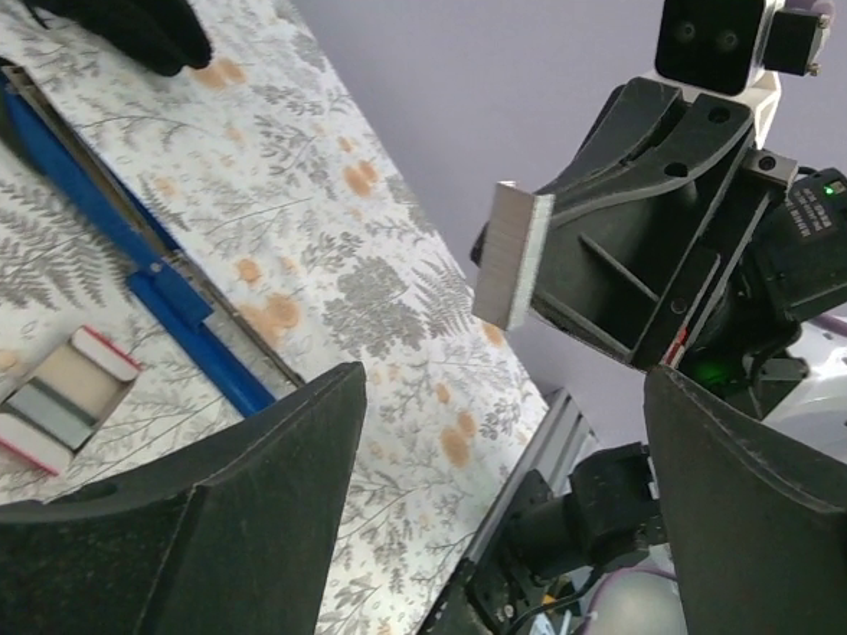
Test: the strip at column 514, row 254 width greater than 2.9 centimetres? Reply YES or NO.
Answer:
NO
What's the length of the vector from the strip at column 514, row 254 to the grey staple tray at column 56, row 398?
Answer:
I get 27.0 centimetres.
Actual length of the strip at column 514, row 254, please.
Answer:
It measures roughly 3.5 centimetres.
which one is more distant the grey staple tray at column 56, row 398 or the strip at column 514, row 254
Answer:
That's the grey staple tray.
